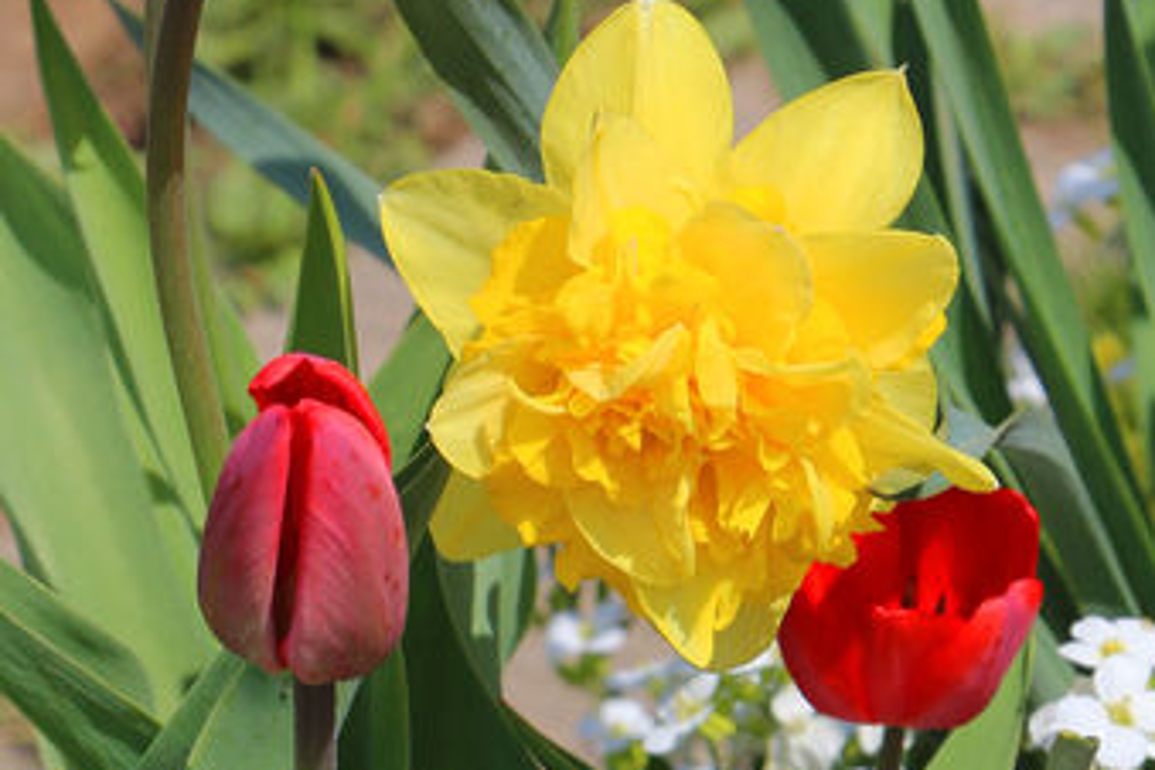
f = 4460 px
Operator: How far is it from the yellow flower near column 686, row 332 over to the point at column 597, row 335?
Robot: 1.2 cm
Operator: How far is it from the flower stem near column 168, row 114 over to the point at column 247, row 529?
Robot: 9.3 cm
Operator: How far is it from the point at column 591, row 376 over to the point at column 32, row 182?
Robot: 22.4 cm
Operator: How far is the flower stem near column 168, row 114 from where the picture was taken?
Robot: 66.5 cm
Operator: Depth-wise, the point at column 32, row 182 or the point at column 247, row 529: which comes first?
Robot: the point at column 247, row 529
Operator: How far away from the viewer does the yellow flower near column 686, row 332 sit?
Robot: 60.1 cm
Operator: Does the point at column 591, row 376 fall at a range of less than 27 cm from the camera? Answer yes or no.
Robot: no
